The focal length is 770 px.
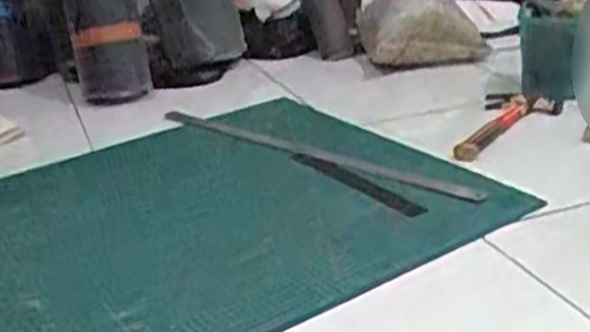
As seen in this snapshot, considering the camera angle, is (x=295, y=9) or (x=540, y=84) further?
(x=295, y=9)

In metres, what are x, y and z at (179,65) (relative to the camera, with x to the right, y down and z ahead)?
(-0.231, -0.202, 1.543)

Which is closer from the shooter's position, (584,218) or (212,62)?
(584,218)

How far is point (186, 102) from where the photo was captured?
1.64m

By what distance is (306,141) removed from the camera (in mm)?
1164

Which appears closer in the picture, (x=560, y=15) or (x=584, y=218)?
(x=584, y=218)

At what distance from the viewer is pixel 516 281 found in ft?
2.75

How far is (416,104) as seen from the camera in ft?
4.79

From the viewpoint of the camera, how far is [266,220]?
0.96m

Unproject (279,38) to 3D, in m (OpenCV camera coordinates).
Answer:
(-0.034, -0.283, 1.721)

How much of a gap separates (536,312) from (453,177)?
33.2 cm

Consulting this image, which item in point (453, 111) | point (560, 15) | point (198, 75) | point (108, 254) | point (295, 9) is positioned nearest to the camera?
point (108, 254)

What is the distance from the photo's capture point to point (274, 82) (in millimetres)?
1802

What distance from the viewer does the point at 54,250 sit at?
36.35 inches

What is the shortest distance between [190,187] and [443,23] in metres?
0.72

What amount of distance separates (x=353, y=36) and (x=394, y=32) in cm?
19.7

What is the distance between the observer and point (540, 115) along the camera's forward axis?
1.25 m

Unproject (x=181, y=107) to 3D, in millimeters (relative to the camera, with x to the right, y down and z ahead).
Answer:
(-246, -126, 1663)

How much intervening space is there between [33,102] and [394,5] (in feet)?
2.45

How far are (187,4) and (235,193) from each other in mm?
482

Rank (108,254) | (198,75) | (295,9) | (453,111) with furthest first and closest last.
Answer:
(295,9) > (198,75) > (453,111) > (108,254)

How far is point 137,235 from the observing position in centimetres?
95.7

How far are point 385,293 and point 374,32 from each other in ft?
2.49
